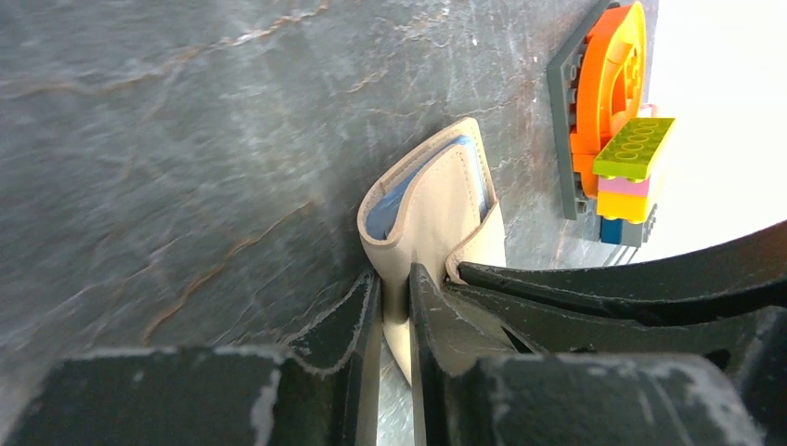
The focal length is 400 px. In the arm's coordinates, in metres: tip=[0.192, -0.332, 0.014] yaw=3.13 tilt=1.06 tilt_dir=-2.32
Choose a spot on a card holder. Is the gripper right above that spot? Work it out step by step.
Card holder: pixel (430, 217)
Where the gripper would land: (394, 274)
Offset right in the picture ≈ 0.010 m
Offset up in the picture ≈ 0.021 m
Picture right, in the arm's axes = (cos(yaw), sin(yaw)) = (cos(3.13), sin(3.13)) = (-1.000, 0.012)
Picture up, in the arm's axes = (-sin(yaw), cos(yaw)) = (-0.012, -1.000)
Move = offset right * picture right + offset up * picture up = 0.010 * (-1.000, 0.012) + 0.021 * (-0.012, -1.000) = (-0.010, -0.021) m
Target = tip + move = (0.192, -0.332) + (-0.010, -0.021) = (0.182, -0.353) m
Length of the move = sqrt((-0.010)^2 + (-0.021)^2) = 0.023 m
Lined up (within 0.02 m)? 0.023 >= 0.02, so no
